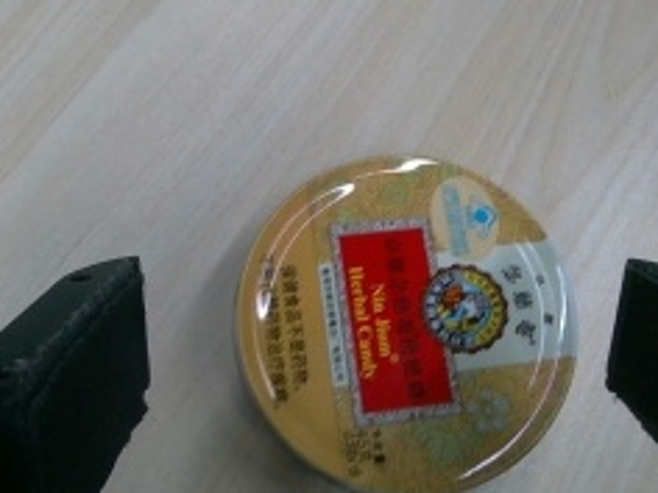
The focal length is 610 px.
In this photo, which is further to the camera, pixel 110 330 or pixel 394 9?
pixel 394 9

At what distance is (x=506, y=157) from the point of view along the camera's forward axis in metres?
0.162

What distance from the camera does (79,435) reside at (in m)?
0.072

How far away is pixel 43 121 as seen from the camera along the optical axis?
154 millimetres

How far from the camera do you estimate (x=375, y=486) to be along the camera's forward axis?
4.44 inches

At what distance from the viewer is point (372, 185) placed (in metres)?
0.131

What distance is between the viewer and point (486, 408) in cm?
11.9

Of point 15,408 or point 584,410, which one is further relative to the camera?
point 584,410

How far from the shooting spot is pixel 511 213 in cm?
13.1

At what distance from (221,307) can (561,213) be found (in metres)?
0.091

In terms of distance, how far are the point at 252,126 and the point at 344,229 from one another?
4.8 centimetres

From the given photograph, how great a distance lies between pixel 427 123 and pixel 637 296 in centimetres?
8.7

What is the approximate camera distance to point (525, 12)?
176mm

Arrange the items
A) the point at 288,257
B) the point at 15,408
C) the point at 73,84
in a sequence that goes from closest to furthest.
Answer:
the point at 15,408 < the point at 288,257 < the point at 73,84

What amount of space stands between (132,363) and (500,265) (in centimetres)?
7.7

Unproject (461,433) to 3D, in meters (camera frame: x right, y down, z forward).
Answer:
(0.026, 0.036, 0.117)

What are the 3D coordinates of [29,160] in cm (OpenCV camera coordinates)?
(-7.5, -2.2, 15.1)

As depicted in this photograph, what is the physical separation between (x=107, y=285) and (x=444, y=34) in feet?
0.416

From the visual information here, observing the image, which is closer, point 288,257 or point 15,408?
point 15,408

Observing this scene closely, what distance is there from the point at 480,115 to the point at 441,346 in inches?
2.89

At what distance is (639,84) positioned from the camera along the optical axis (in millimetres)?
172

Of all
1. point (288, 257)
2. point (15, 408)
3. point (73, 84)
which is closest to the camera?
point (15, 408)

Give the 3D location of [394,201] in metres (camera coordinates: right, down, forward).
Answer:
(0.014, -0.010, 0.130)
